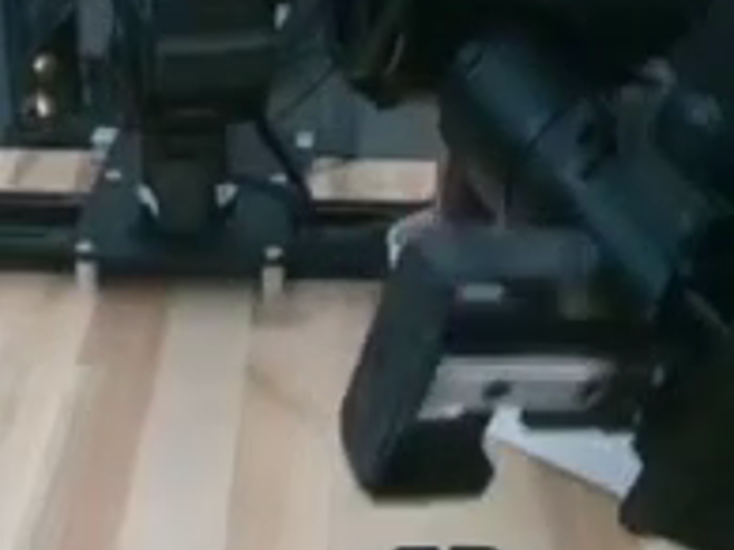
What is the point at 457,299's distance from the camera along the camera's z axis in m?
0.213

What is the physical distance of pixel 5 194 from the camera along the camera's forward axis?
2.566ft

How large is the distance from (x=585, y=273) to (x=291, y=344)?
441mm

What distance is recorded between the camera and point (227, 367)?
63.4 centimetres

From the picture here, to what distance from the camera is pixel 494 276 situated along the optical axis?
21.7 cm

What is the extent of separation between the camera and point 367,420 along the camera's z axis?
22.8 cm

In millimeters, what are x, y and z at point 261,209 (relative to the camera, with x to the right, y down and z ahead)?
(-63, -38, 735)

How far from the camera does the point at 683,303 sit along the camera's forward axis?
0.237m

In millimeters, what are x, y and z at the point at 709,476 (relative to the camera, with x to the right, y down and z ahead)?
(67, 40, 239)

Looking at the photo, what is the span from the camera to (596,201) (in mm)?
267

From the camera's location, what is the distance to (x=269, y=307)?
69.6cm

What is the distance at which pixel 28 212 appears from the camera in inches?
29.92

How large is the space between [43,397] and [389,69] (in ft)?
1.059

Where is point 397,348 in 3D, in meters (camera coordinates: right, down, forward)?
(0.005, 0.014, 0.221)
